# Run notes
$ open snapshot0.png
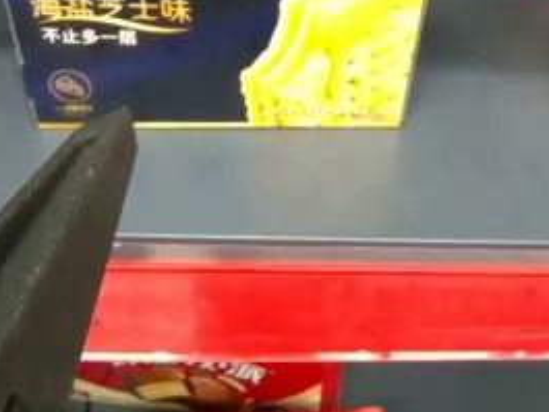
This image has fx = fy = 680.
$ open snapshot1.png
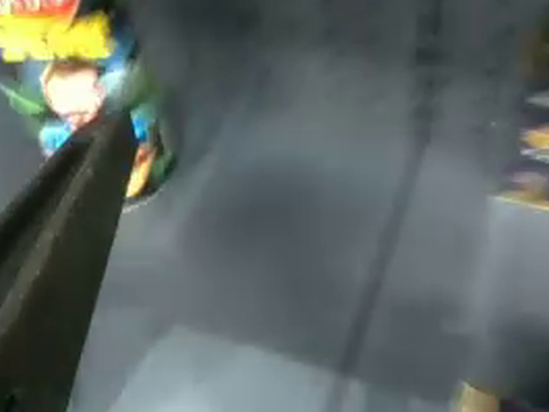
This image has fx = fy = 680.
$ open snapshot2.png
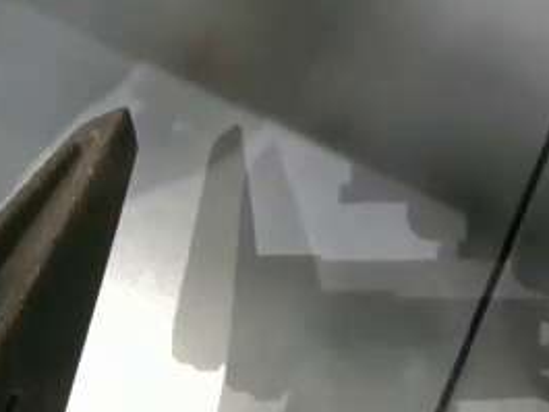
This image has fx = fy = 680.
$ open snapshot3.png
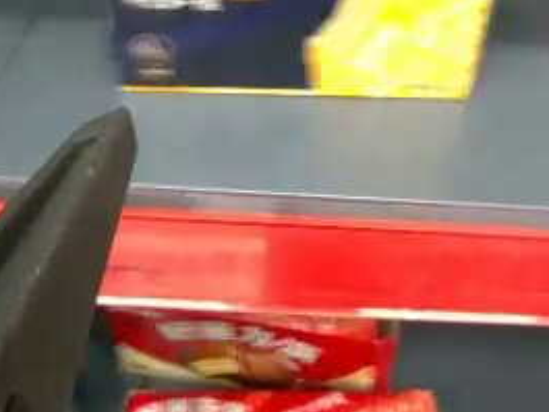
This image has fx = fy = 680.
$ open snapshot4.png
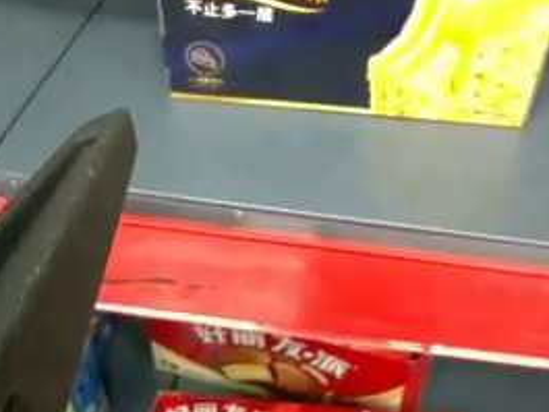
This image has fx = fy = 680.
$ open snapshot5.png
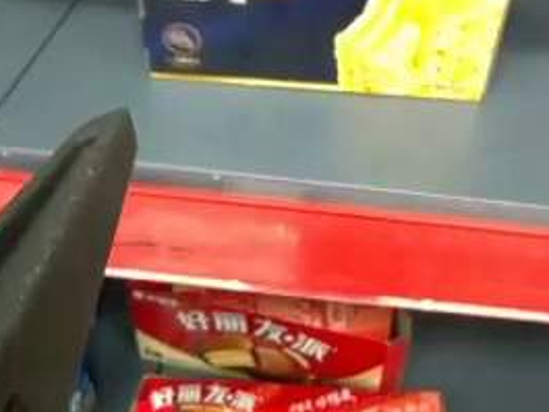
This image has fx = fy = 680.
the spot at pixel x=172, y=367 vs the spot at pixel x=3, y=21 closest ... The spot at pixel x=3, y=21
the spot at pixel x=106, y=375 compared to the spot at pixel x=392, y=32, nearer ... The spot at pixel x=392, y=32
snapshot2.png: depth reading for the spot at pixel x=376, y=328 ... 0.18 m
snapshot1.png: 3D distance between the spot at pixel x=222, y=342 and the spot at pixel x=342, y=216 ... 0.10 m
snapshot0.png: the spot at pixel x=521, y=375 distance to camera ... 0.68 m
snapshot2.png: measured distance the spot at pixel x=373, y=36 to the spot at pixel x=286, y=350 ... 0.10 m
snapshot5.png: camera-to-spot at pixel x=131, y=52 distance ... 0.33 m
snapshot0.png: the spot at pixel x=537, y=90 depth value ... 0.33 m
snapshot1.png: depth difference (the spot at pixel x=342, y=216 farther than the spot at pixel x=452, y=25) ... 0.07 m
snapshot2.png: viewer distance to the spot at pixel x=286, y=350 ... 0.18 m
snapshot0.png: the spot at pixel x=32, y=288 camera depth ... 0.09 m
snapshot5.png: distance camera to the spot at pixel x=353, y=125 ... 0.30 m
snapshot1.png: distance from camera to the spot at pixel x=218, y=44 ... 0.42 m
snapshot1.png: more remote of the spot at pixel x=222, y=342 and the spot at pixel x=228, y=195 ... The spot at pixel x=228, y=195
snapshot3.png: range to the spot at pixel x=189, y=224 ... 0.26 m
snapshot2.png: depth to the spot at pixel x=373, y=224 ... 0.19 m
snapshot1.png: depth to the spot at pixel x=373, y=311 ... 0.37 m
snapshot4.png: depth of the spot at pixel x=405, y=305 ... 0.25 m
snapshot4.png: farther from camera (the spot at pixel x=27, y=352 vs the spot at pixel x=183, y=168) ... The spot at pixel x=183, y=168
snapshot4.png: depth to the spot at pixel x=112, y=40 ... 0.33 m
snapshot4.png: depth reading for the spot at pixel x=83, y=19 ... 0.34 m
